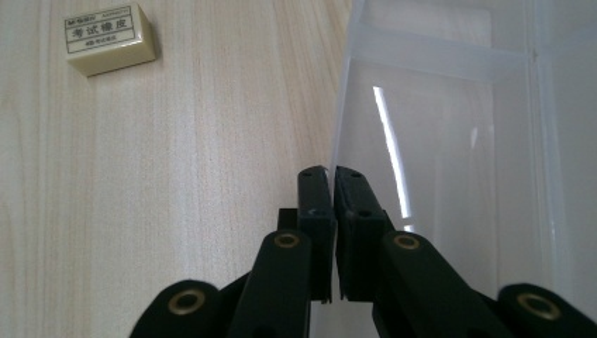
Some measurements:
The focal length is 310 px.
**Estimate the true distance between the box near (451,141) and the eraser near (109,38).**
Approx. 14.8 cm

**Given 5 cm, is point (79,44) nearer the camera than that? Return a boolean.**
False

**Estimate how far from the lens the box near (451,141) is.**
Approx. 12.7 cm

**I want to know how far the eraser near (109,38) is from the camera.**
Approx. 12.6 cm

